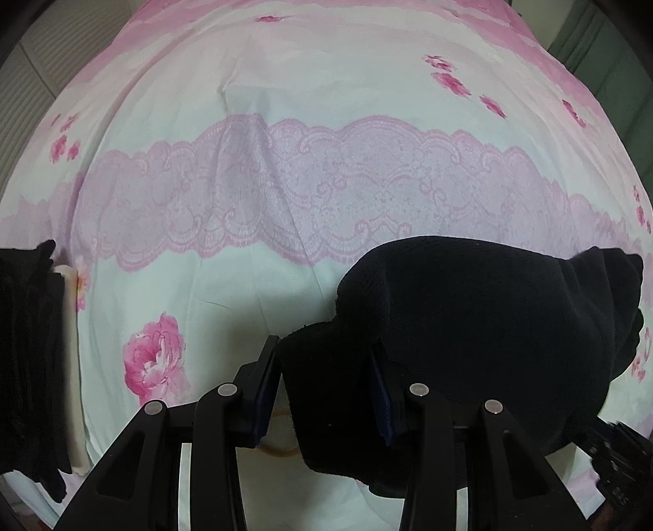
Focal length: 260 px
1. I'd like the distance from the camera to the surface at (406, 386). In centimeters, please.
Measured from the camera, the surface at (406, 386) is 7.5 cm away.
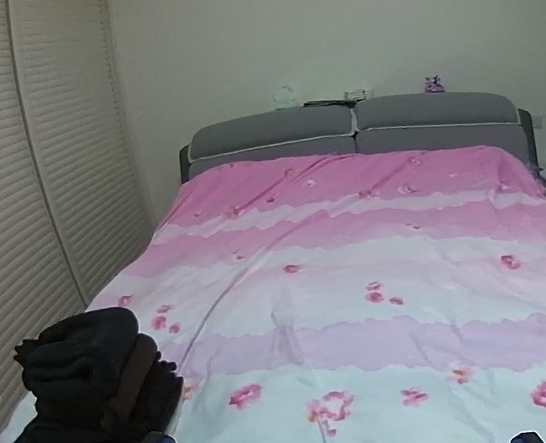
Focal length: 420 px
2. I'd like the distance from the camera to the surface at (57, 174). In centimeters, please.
Measured from the camera, the surface at (57, 174) is 188.0 cm away.
